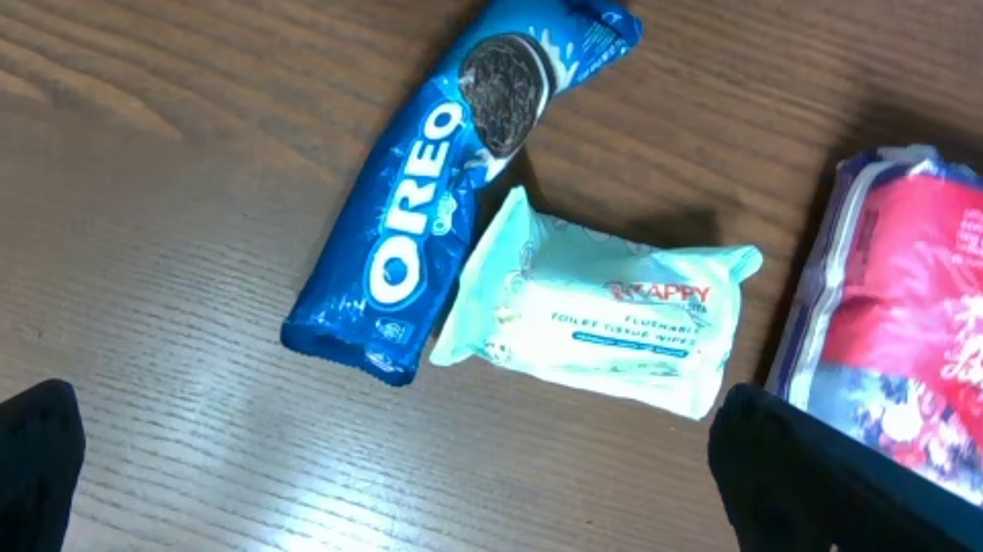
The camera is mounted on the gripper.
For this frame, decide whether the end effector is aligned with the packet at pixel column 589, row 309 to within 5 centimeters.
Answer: No
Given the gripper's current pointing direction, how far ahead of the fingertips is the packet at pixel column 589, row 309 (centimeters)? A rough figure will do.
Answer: 14 centimeters in the pointing direction.
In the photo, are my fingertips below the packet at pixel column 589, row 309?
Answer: Yes.
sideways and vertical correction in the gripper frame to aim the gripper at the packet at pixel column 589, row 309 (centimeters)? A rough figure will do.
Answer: You'd move 8 centimeters right and 9 centimeters down.
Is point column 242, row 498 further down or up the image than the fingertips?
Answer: In the image, point column 242, row 498 appears further down.
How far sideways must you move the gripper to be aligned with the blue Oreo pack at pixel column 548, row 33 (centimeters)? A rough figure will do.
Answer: My estimate is 6 centimeters right.
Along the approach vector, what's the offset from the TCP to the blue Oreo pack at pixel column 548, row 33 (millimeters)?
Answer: About 191 millimeters along the axis.
